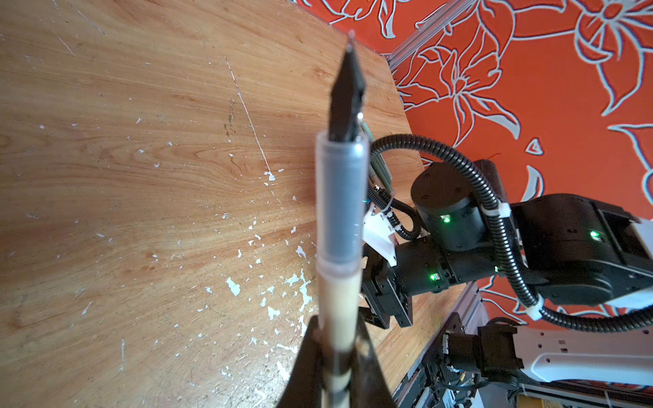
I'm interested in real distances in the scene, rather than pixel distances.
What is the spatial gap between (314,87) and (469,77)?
0.519m

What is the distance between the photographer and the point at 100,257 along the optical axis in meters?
0.190

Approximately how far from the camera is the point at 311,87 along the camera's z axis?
0.446 meters

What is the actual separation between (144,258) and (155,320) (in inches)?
2.04

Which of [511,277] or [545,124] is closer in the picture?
[511,277]

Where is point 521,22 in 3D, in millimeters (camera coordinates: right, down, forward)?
(492, -422, 593)

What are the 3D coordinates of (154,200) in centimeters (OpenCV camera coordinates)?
(-17.5, 0.4, 22.6)

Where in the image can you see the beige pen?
[338, 300]

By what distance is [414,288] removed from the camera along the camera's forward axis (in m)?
0.256

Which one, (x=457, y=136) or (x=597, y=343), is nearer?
(x=597, y=343)

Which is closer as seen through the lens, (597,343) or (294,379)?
(294,379)

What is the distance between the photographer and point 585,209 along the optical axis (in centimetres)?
19.2

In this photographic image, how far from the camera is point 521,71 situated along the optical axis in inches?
23.73

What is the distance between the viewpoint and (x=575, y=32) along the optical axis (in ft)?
1.744

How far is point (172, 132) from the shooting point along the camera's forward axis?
25.4 centimetres

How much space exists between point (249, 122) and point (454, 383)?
0.598 meters

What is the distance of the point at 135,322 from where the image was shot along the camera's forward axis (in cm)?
19.3

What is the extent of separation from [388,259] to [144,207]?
0.823 ft
